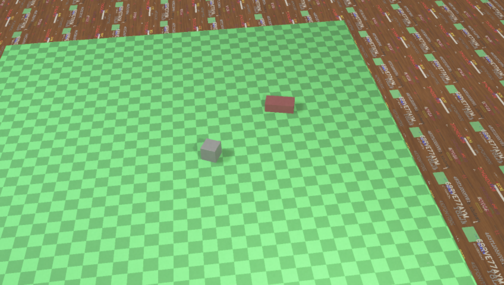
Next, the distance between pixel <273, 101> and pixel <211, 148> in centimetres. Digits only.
20.4
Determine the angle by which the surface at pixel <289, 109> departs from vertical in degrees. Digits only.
1
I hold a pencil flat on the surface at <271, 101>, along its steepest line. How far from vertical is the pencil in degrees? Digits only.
89
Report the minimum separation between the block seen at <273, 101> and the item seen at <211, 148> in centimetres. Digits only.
15.9
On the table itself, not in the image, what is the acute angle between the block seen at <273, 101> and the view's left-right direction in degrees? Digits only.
7
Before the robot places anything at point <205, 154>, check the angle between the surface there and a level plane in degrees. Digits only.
90
